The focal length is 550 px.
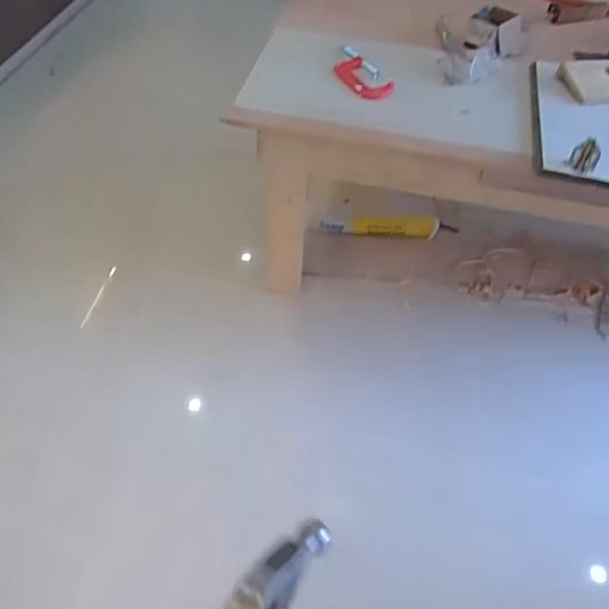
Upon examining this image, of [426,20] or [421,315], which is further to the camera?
[421,315]

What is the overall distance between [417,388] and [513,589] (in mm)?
810

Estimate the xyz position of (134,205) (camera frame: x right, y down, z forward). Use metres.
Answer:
(-0.684, -0.396, 2.212)

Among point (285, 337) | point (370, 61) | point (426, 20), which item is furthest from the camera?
point (285, 337)

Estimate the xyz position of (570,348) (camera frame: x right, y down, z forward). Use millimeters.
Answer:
(977, 163, 2019)

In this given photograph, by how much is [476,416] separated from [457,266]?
584 millimetres

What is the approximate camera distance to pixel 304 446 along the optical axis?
81.77 inches

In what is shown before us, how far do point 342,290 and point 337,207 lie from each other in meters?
0.329

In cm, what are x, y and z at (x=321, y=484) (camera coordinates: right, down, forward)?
(6.4, 68.5, 209.2)

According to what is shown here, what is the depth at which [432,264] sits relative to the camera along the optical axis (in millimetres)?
2185

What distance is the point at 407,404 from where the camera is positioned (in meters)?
2.145

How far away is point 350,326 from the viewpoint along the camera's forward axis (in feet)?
6.908

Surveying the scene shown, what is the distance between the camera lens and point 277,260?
1.802 meters

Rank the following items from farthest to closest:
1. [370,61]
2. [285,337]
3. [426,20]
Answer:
1. [285,337]
2. [426,20]
3. [370,61]

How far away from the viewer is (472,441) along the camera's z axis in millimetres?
2114

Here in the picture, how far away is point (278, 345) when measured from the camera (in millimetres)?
2006

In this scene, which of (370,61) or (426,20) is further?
(426,20)

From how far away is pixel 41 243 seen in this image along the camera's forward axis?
204.4 cm

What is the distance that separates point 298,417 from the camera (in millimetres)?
2027

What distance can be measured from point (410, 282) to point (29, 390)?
4.572ft

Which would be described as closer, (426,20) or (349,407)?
(426,20)

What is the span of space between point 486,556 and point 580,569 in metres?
0.323

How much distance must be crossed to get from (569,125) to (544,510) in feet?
4.583
